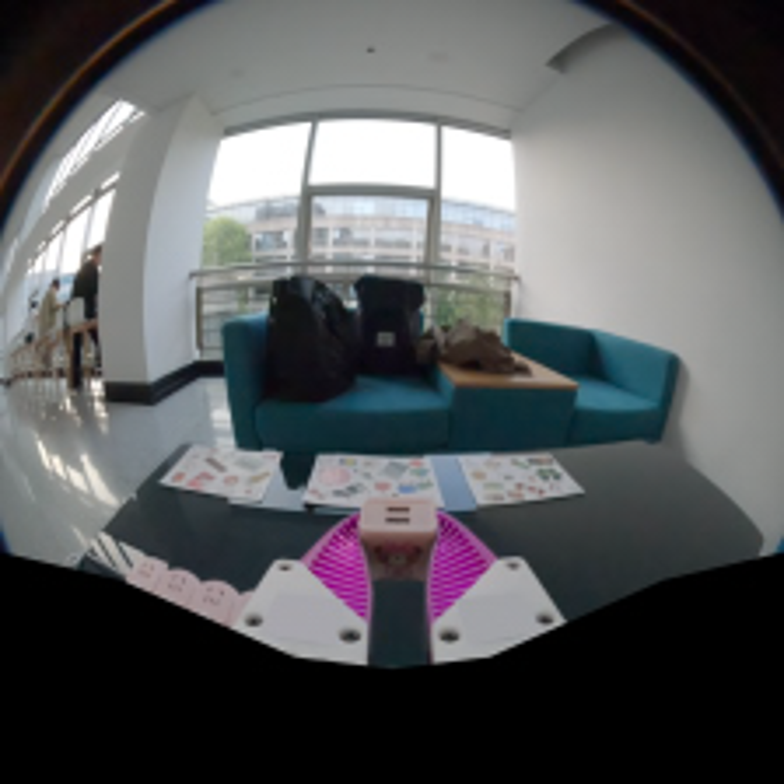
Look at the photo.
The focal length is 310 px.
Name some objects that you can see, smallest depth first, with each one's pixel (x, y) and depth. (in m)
1. white sticker sheet: [232, 474]; 0.477 m
2. white sticker sheet: [337, 481]; 0.493 m
3. white sticker sheet: [491, 477]; 0.517 m
4. black backpack: [313, 341]; 0.857 m
5. brown bag: [463, 344]; 0.977 m
6. teal sofa: [621, 390]; 1.203 m
7. black backpack: [390, 309]; 1.252 m

